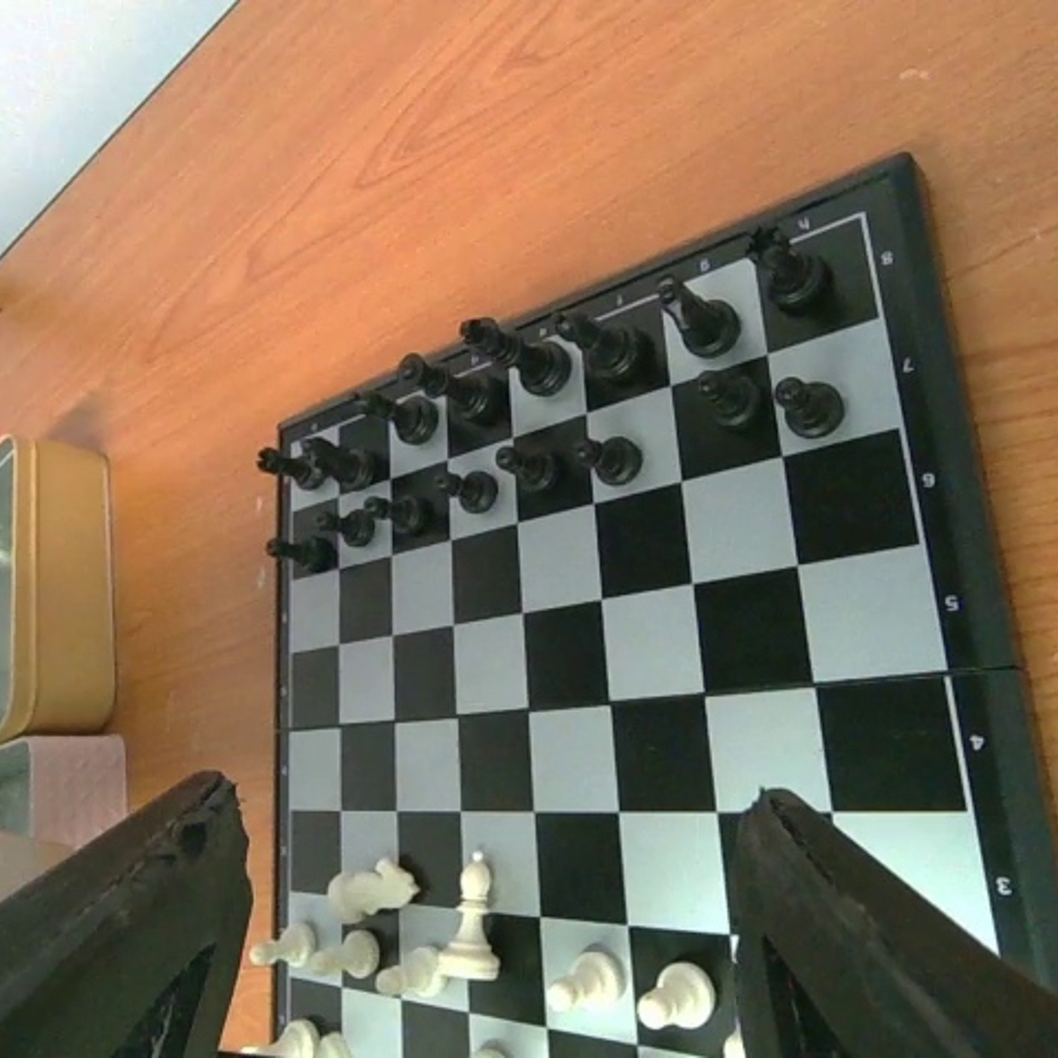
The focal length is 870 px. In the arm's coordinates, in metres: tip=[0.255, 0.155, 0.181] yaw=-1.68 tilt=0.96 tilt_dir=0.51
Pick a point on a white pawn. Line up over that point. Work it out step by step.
White pawn: pixel (679, 1001)
Where the gripper would land: (910, 772)
Offset right in the image ≈ -0.060 m
Offset up in the image ≈ -0.059 m
Image right, in the arm's axes = (cos(yaw), sin(yaw)) = (cos(-1.68), sin(-1.68)) = (-0.109, -0.994)
Image up, in the arm's axes = (-sin(yaw), cos(yaw)) = (0.994, -0.109)
Move = offset right · image right + offset up · image up = -0.060 · (-0.109, -0.994) + (-0.059) · (0.994, -0.109) = (-0.052, 0.066) m
Goal = tip + move = (0.255, 0.155) + (-0.052, 0.066) = (0.203, 0.221) m
Distance to move = √((-0.052)² + 0.066²) = 0.084 m
Lined up before moving (within 0.02 m)? 0.084 ≥ 0.02, so no
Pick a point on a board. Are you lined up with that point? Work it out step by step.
Board: pixel (563, 682)
Where the gripper would land: (910, 772)
Offset right in the image ≈ -0.102 m
Offset up in the image ≈ 0.027 m
Image right, in the arm's axes = (cos(yaw), sin(yaw)) = (cos(-1.68), sin(-1.68)) = (-0.109, -0.994)
Image up, in the arm's axes = (-sin(yaw), cos(yaw)) = (0.994, -0.109)
Move = offset right · image right + offset up · image up = -0.102 · (-0.109, -0.994) + 0.027 · (0.994, -0.109) = (0.038, 0.098) m
Goal = tip + move = (0.255, 0.155) + (0.038, 0.098) = (0.293, 0.253) m
Distance to move = √(0.038² + 0.098²) = 0.105 m
Lined up (within 0.02 m)? 0.105 ≥ 0.02, so no
